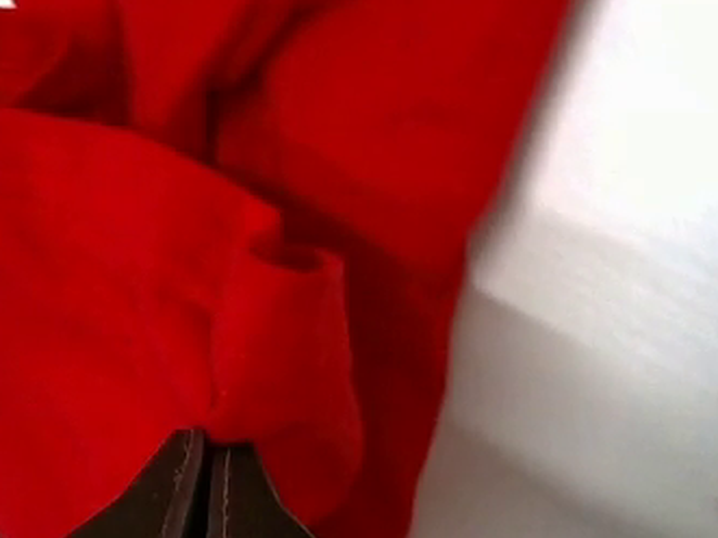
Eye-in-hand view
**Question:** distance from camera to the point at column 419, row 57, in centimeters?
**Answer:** I'd say 19 cm.

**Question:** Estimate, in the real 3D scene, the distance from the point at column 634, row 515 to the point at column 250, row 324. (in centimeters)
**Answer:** ~10 cm

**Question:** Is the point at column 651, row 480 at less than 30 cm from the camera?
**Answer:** yes

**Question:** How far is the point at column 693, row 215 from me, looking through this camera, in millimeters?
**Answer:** Depth: 173 mm.

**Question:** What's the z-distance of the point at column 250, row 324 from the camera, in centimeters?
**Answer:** 14 cm from the camera.

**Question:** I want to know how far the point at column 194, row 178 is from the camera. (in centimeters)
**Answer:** 20 cm or so.

